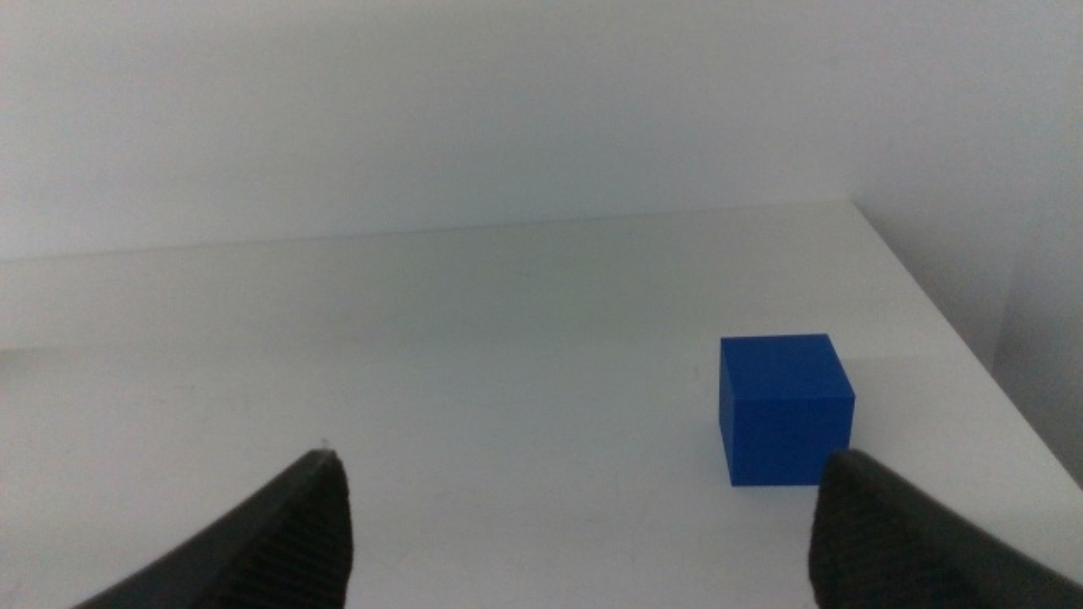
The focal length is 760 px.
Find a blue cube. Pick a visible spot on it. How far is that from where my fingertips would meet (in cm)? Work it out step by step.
Where the fingertips would meet: at (577, 514), depth ≈ 11.9 cm
Blue cube: at (784, 406), depth ≈ 32.5 cm
Forward = object depth - fingertip depth = 32.5 - 11.9 = 20.6 cm
Right of the fingertips ≈ 10.1 cm
Down from the fingertips ≈ 1.0 cm
Straight-line distance = sqrt(forward^2 + right^2 + down^2) = sqrt(20.6^2 + 10.1^2 + 1.0^2) = 23.0 cm
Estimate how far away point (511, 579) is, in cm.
31.6
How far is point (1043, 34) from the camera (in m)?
0.559
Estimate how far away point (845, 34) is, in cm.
56.5
